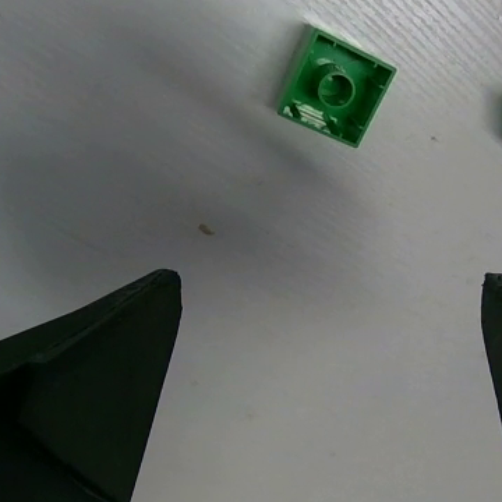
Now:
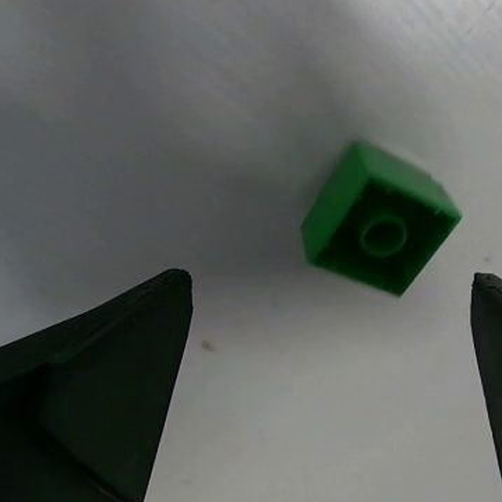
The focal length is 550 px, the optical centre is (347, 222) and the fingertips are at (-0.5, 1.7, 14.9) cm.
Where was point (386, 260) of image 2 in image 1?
[340, 112]
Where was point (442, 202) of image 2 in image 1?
[380, 61]
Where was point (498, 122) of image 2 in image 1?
[421, 9]
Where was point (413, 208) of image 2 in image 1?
[355, 65]
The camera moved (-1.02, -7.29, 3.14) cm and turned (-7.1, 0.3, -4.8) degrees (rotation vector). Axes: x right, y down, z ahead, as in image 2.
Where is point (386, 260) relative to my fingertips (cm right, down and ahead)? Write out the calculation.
Same point in image 1: (340, 112)
Lens distortion: small
With the camera's turn undone = (340, 112) rotated by (7.1, -0.3, 4.8) degrees = (349, 39)
Parallax in y = 39 - 260 = -221 px
Pixels from centre = 39 - 222 = -183 px
Depth = (focal length × move down - pixels from centre × move ahead) / parallax = (550 × (-7.29) - (-183) × 3.14) / (-221) = (-4009.5 - (-574.62)) / (-221) = -3434.88 / (-221) = 15.5 cm
Right of the camera = (x - centre x) × depth / focal length = (386 - 347) × 15.5 / 550 = 1.1 cm
Down from the camera = (y - centre y) × depth / focal length = (260 - 222) × 15.5 / 550 = 1.1 cm
Offset = (right, down, depth) - fingertips = (1.1, 1.1, 15.5) - (-0.5, 1.7, 14.9) = (1.6, -0.6, 0.6) cm
Would closing now pinch that exact spot? maybe
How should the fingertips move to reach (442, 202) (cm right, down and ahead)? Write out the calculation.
Same point in image 1: (380, 61)
Lens distortion: small
With the camera's turn undone = (380, 61) rotated by (7.1, -0.3, 4.8) degrees = (395, -13)
Parallax in y = -13 - 202 = -215 px
Pixels from centre = -13 - 222 = -235 px
Depth = (focal length × move down - pixels from centre × move ahead) / parallax = (550 × (-7.29) - (-235) × 3.14) / (-215) = (-4009.5 - (-737.9)) / (-215) = -3271.6 / (-215) = 15.2 cm
Right of the camera = (x - centre x) × depth / focal length = (442 - 347) × 15.2 / 550 = 2.6 cm
Down from the camera = (y - centre y) × depth / focal length = (202 - 222) × 15.2 / 550 = -0.6 cm
Offset = (right, down, depth) - fingertips = (2.6, -0.6, 15.2) - (-0.5, 1.7, 14.9) = (3.1, -2.3, 0.3) cm
Would closing now pinch that exact spot? no
